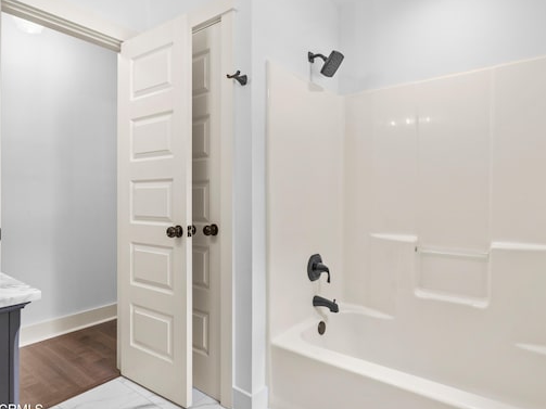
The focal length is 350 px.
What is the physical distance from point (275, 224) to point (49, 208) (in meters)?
2.14

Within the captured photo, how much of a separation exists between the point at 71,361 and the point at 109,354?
23 cm

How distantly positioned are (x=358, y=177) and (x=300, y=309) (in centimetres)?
96

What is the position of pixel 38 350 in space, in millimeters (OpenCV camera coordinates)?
(-1711, 1073, 2661)

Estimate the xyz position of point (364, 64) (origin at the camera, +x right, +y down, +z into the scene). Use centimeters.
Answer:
(63, -96, 233)

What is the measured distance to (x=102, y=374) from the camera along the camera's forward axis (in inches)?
90.0

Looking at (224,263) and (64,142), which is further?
(64,142)

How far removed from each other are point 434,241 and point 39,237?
2.97 meters

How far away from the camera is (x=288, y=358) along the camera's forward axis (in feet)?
5.81

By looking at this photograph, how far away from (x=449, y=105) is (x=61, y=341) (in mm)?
3272

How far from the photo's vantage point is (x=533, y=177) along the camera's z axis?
171 centimetres

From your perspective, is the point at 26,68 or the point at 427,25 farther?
the point at 26,68

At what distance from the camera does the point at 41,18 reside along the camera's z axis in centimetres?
186

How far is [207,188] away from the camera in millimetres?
2027

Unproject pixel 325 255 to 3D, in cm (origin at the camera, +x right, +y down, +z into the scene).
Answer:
(35, 33, 226)

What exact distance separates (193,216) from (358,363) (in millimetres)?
1220

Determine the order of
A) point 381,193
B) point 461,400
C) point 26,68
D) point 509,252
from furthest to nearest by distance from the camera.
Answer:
point 26,68 > point 381,193 > point 509,252 > point 461,400

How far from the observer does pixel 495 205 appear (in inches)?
71.5

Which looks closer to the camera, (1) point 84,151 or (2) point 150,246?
(2) point 150,246

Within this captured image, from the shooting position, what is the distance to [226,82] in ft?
6.16

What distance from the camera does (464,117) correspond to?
1.90 metres

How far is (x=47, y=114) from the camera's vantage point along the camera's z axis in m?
2.91

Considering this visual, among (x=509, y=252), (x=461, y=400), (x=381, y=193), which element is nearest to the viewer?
(x=461, y=400)
